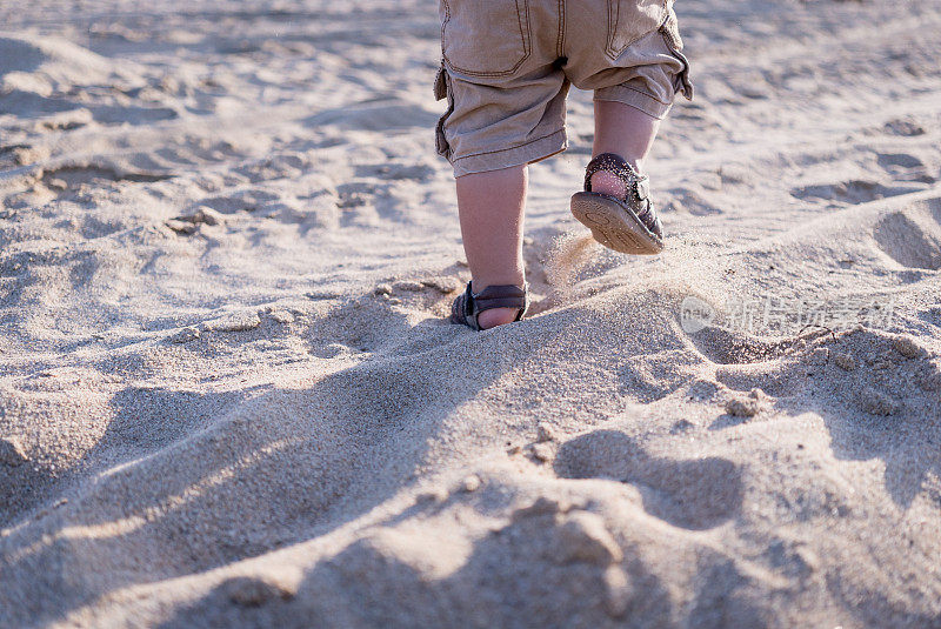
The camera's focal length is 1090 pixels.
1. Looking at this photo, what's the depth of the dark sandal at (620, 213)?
117.9 centimeters
